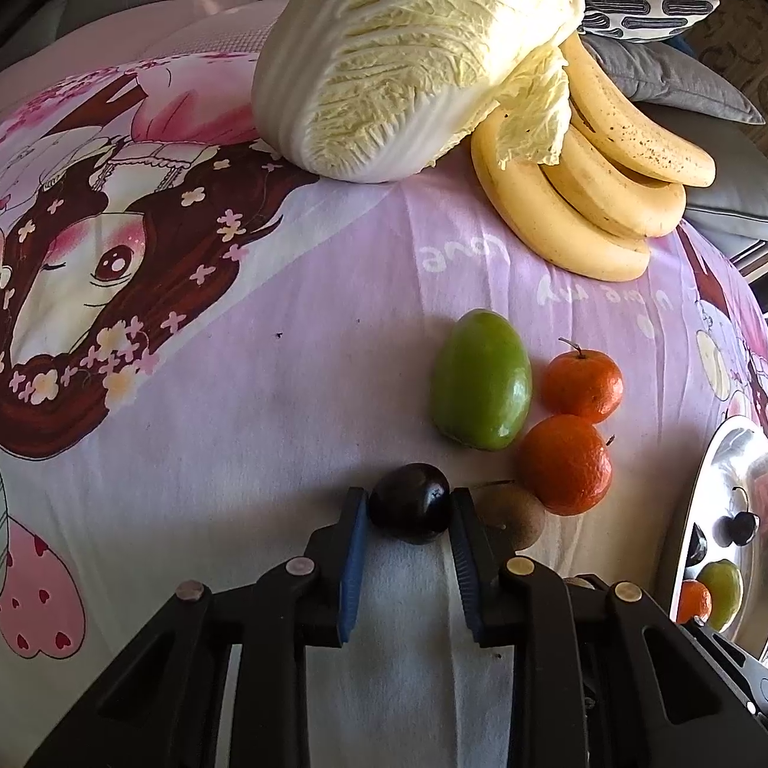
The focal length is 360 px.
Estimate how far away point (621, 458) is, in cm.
16.1
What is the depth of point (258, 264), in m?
0.132
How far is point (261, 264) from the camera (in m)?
0.133
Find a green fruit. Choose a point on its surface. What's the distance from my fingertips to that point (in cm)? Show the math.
Where the fingertips would meet: at (404, 500), depth ≈ 13.1 cm
Green fruit: at (483, 366), depth ≈ 11.7 cm
Ahead = object depth − fingertip depth = 11.7 − 13.1 = -1.4 cm
Right of the fingertips ≈ 2.6 cm
Down from the fingertips ≈ -4.8 cm
Straight-line distance = √(ahead² + right² + down²) = √((-1.4)² + 2.6² + (-4.8)²) = 5.6 cm
